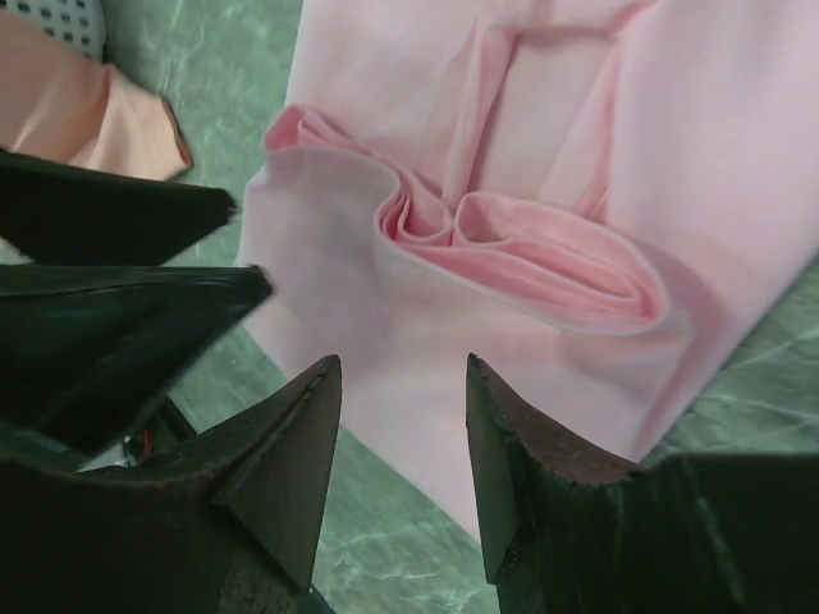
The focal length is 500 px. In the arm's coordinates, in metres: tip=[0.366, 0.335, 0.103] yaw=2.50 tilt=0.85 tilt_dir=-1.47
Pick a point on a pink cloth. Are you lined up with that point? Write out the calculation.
Pink cloth: pixel (564, 191)
Where the gripper would land if lowered vertically: (516, 309)
Gap right in the image ≈ 0.012 m
Gap up in the image ≈ 0.046 m
Image right, in the arm's axes = (cos(yaw), sin(yaw)) = (cos(2.50), sin(2.50)) = (-0.801, 0.598)
Image up, in the arm's axes = (-sin(yaw), cos(yaw)) = (-0.598, -0.801)
Move = gap right × image right + gap up × image up = 0.012 × (-0.801, 0.598) + 0.046 × (-0.598, -0.801) = (-0.037, -0.030) m
New position = tip + move = (0.366, 0.335) + (-0.037, -0.030) = (0.329, 0.305) m
Length of the move = √((-0.037)² + (-0.030)²) = 0.048 m
Lined up (within 0.02 m)? 0.048 ≥ 0.02, so no
